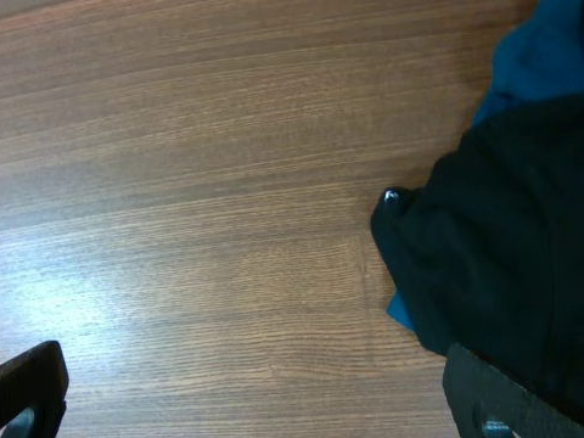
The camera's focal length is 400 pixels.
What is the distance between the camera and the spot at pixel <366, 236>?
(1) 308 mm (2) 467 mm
1
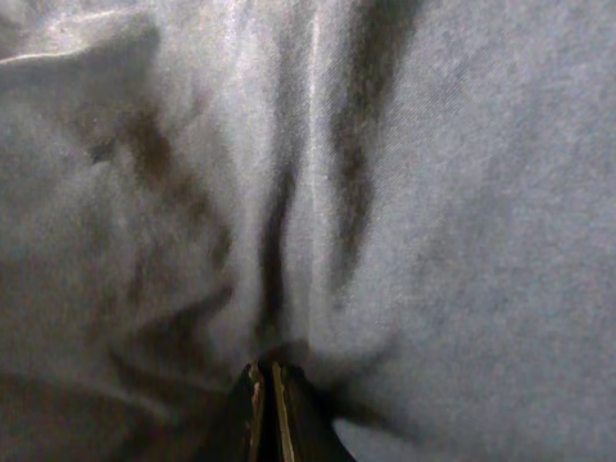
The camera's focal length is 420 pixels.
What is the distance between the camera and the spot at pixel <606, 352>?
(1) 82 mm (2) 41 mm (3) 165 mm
1
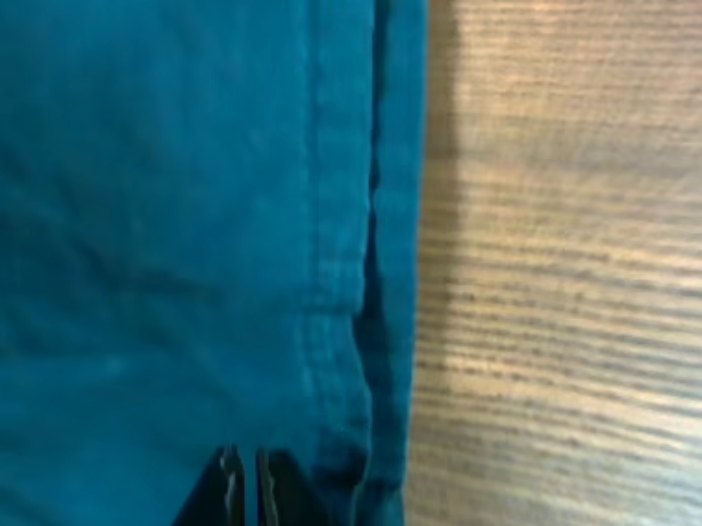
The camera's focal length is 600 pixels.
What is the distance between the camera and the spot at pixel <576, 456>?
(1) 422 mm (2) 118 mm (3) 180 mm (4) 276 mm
2
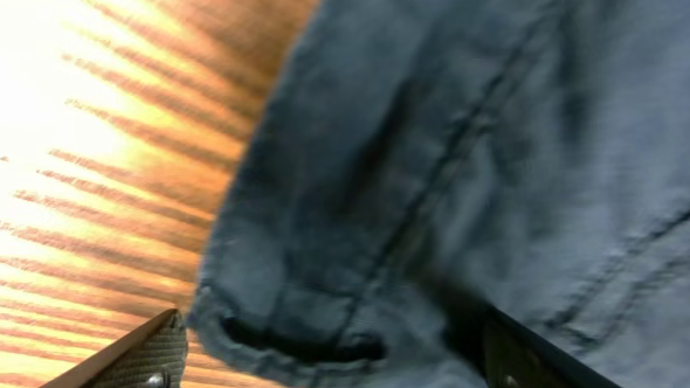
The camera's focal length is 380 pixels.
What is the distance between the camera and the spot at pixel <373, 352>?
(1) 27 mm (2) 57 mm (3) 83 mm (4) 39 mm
3
